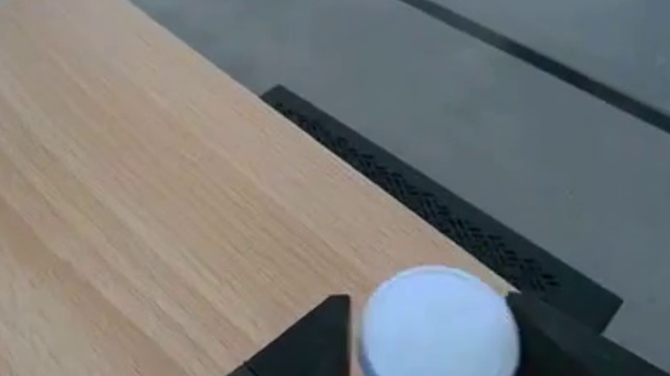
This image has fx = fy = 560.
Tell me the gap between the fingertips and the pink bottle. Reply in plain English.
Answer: The straight-line distance between the gripper tips and the pink bottle is 17mm.
